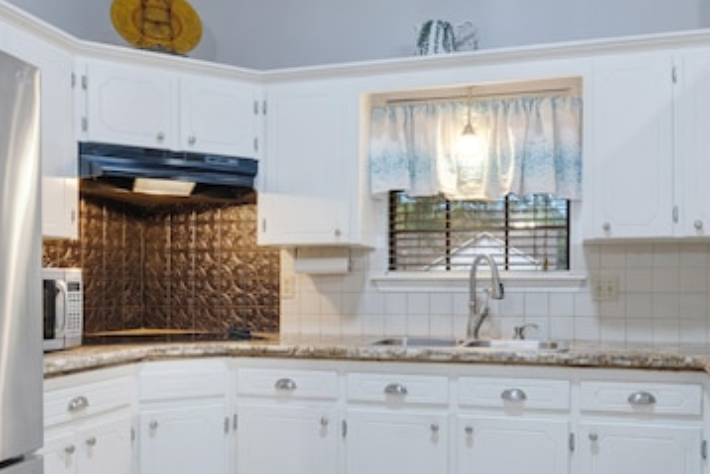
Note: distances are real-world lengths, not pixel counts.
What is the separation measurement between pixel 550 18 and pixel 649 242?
3.94ft

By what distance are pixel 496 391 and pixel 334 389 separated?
26.0 inches

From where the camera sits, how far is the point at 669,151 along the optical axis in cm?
260

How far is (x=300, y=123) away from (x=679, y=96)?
1672mm

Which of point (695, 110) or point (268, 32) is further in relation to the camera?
point (268, 32)

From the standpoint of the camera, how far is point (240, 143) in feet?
10.3

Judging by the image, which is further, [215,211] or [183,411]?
[215,211]

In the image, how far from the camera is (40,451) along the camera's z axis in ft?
6.71

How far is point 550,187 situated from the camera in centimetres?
299

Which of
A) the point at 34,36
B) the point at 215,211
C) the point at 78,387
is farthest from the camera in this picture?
the point at 215,211

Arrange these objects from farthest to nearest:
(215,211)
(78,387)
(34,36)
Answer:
(215,211) → (34,36) → (78,387)

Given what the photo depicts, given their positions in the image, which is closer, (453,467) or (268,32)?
(453,467)

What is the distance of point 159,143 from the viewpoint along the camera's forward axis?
9.78ft

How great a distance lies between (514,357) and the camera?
7.66 feet

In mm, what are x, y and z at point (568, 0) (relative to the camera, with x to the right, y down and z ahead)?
(1041, -1137, 3154)

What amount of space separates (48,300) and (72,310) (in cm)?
11

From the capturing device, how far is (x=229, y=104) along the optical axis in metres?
3.11

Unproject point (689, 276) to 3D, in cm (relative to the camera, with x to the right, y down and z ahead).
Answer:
(152, 18, 282)

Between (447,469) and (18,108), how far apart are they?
187 centimetres

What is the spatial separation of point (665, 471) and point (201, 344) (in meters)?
1.90

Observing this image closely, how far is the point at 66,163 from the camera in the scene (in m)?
2.79

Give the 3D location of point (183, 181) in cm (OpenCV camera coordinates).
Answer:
(-77, -24, 298)

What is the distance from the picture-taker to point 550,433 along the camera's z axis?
2.31 metres
